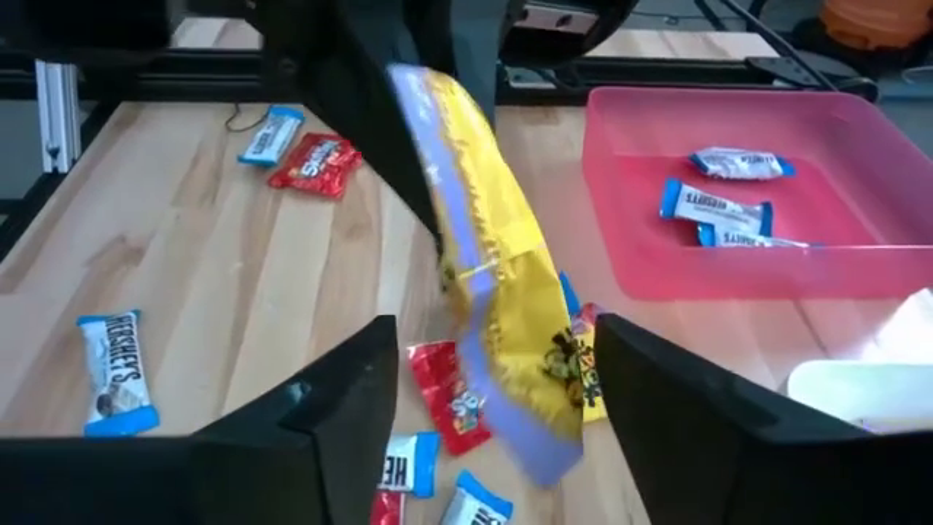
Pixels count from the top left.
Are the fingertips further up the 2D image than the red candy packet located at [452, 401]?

Yes.

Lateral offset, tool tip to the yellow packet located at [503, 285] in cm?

Compared with the fingertips, the yellow packet located at [503, 285] sits off to the side by 0.2 centimetres left.

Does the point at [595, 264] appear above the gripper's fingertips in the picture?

Yes.

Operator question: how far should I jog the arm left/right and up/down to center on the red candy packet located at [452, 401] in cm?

Aiming the tool tip at the red candy packet located at [452, 401] without moving forward requires 1.7 centimetres left and 12.3 centimetres down.

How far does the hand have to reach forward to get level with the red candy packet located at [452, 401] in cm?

The axial distance from the jaws to the red candy packet located at [452, 401] is 13.9 centimetres.

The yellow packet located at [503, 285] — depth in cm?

The camera sees the yellow packet located at [503, 285] at a depth of 9.7 centimetres.

